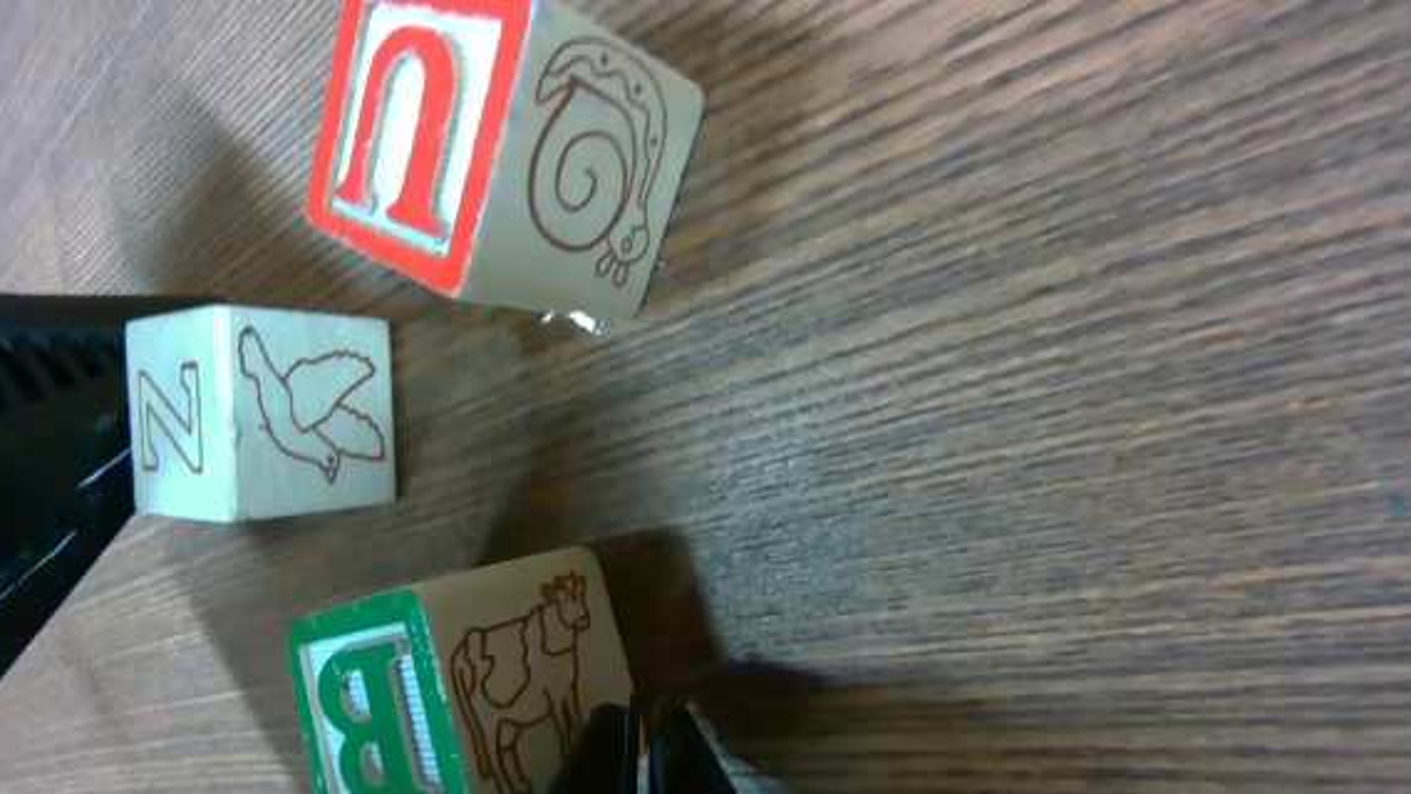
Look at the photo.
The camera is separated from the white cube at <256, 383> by 11.2 cm.
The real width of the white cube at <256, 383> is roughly 3.9 cm.
